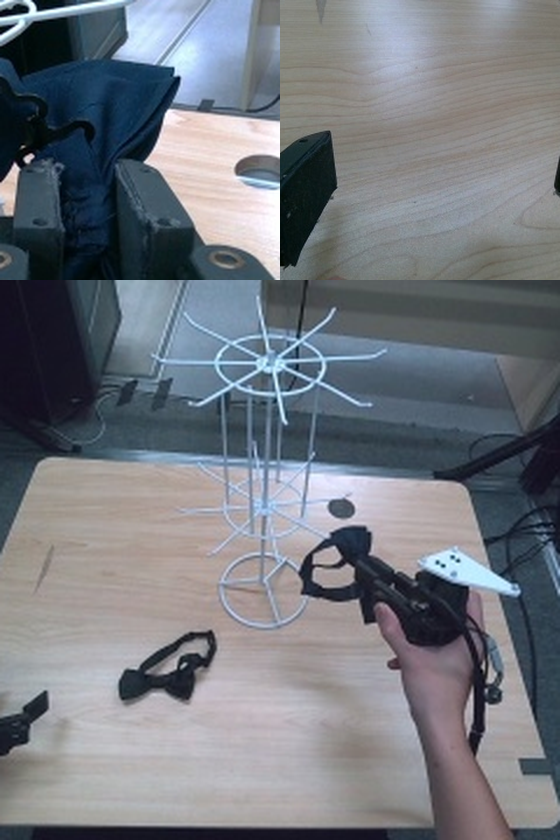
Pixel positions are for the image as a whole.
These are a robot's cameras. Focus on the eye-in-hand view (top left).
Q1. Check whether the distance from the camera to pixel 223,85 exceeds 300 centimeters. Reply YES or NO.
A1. NO

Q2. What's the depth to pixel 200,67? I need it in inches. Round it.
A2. Somewhere near 79 inches.

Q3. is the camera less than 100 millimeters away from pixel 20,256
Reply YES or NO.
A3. YES

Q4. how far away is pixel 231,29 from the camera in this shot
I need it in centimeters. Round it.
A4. 231 centimeters from the camera.

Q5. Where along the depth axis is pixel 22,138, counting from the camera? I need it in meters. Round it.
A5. Approximately 0.12 meters.

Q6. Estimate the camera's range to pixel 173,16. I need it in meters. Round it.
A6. Looks like 2.56 meters.

